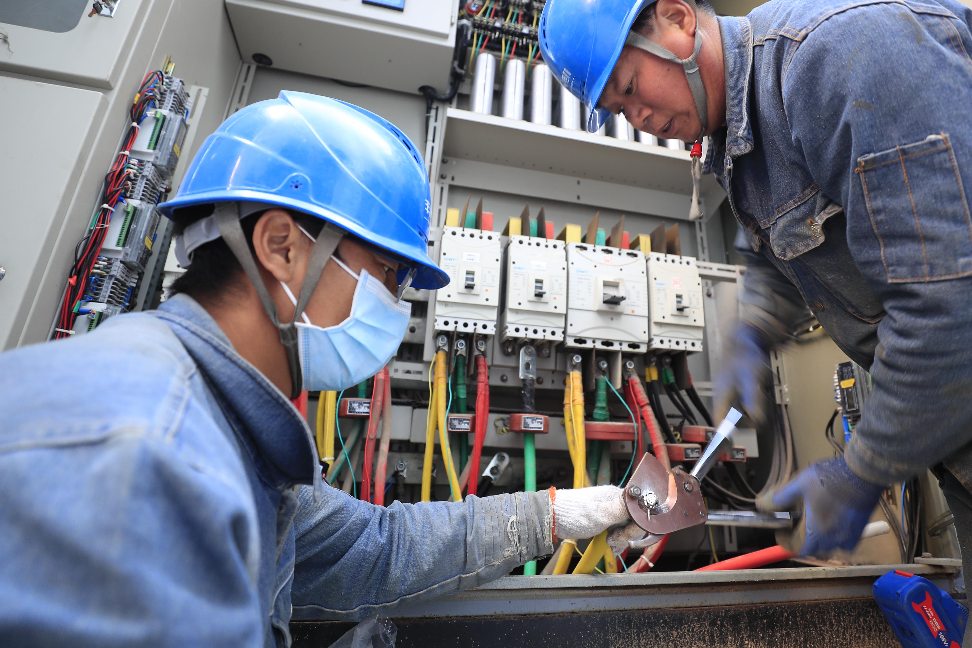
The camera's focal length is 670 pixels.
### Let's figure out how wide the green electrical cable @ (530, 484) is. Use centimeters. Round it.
About 2 centimetres

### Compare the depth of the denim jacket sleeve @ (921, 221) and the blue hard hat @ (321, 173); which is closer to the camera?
The denim jacket sleeve

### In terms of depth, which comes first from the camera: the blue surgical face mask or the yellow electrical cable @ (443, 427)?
The blue surgical face mask

